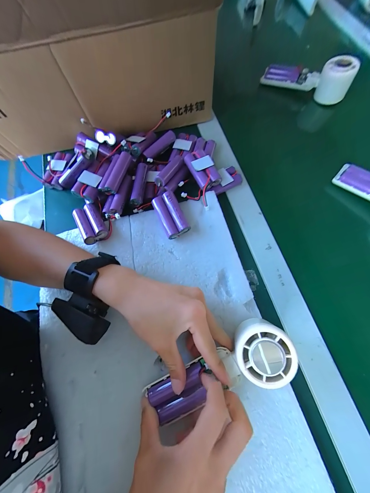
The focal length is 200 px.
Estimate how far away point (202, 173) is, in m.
0.307
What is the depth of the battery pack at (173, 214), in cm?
29.8
